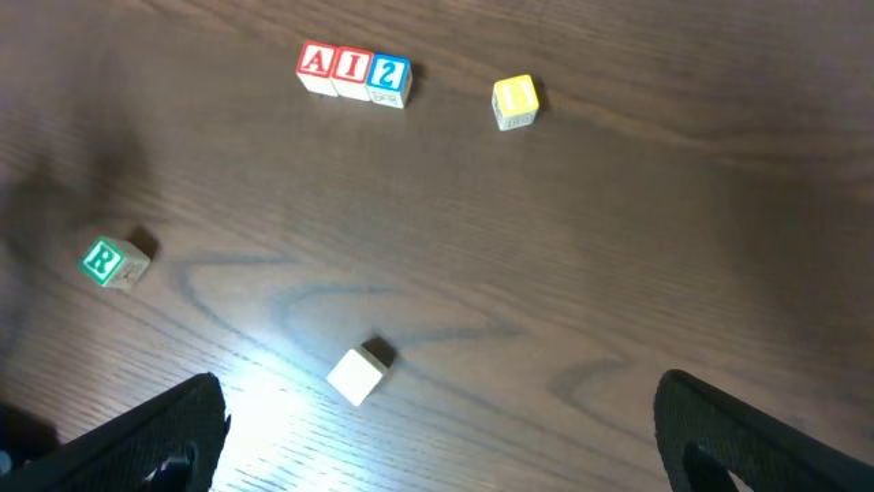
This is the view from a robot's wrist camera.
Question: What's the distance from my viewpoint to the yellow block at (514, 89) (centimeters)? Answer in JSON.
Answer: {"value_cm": 35.1}

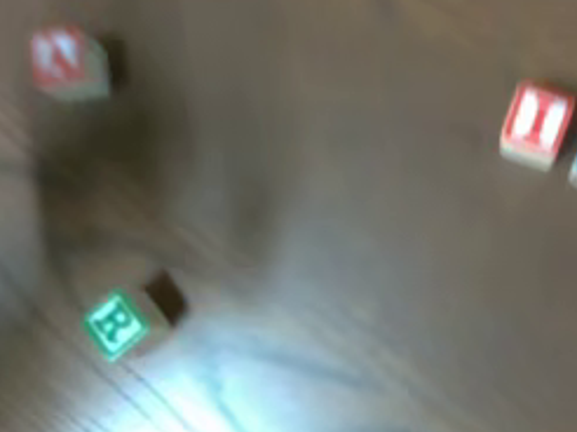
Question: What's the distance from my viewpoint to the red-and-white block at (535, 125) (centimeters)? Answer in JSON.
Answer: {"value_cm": 39.4}

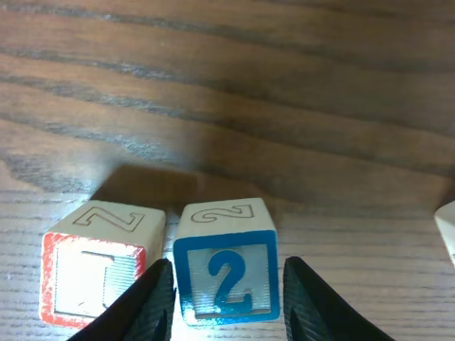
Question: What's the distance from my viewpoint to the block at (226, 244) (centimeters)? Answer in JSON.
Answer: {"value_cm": 8.6}

